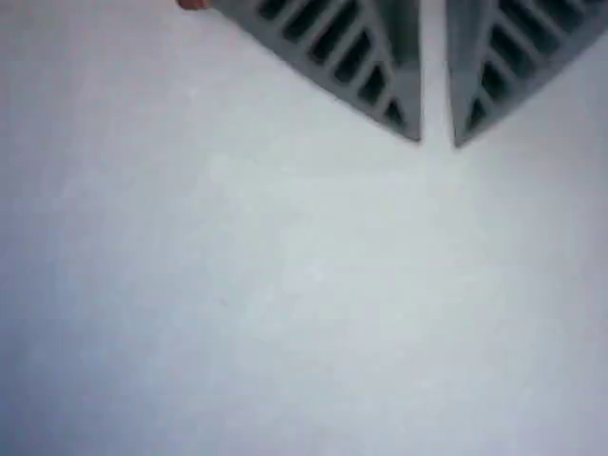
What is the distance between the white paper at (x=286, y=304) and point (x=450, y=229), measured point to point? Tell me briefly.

About 7.2 cm, straight-line.

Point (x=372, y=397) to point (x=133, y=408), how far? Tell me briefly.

Somewhere around 8.6 cm.

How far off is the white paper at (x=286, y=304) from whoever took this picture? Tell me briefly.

Looks like 16.6 cm.

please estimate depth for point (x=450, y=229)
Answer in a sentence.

It's roughly 17.4 cm from the lens.

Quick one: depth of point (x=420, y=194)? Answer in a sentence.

Point (x=420, y=194) sits about 17.8 cm away.

